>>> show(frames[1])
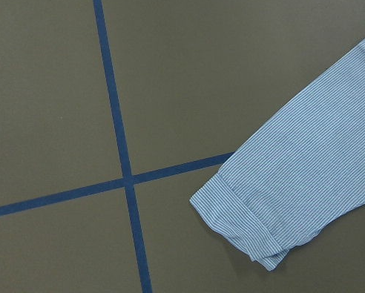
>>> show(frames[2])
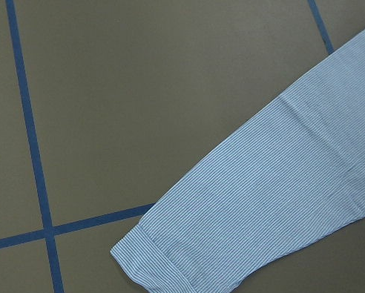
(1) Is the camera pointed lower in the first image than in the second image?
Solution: yes
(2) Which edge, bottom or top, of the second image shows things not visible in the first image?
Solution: top
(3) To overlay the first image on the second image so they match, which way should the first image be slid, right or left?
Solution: left
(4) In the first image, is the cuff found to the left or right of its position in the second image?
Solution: right
